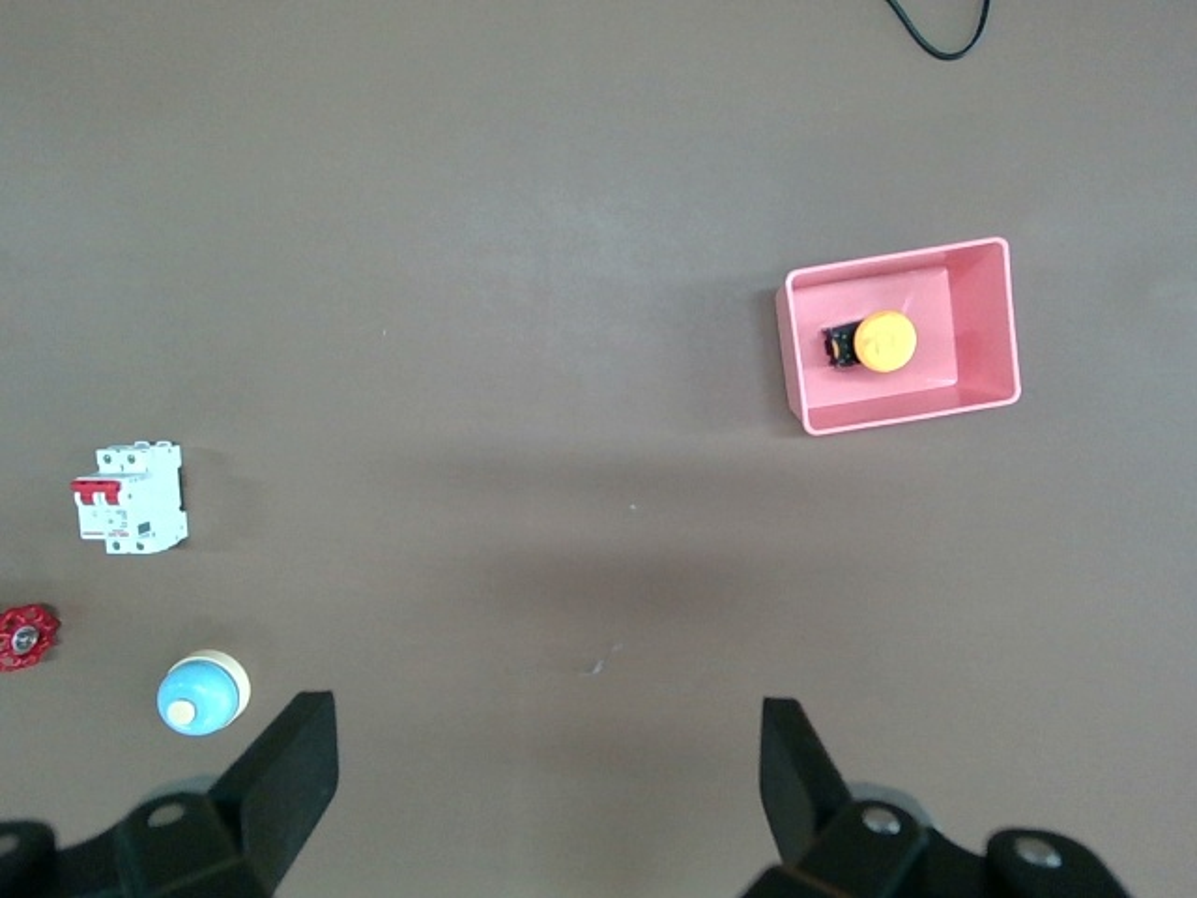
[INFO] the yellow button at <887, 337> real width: 4 cm.
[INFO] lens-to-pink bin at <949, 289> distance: 53 cm.
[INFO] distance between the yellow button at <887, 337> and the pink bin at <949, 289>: 11 cm.
